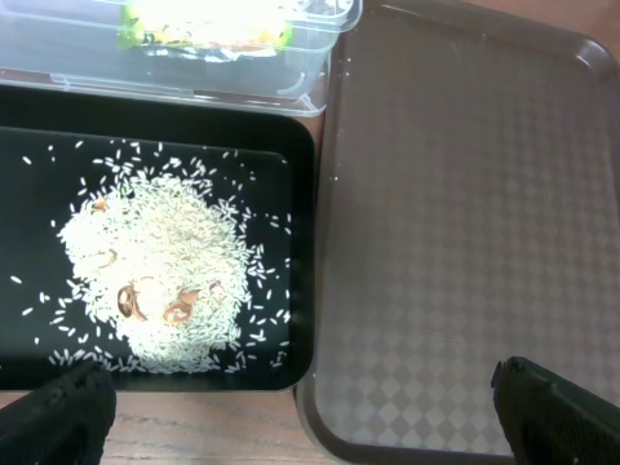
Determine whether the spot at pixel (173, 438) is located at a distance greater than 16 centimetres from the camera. yes
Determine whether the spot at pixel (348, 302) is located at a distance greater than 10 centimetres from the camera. yes
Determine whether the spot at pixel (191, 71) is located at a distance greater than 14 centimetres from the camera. yes
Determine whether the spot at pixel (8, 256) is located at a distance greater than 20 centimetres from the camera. yes
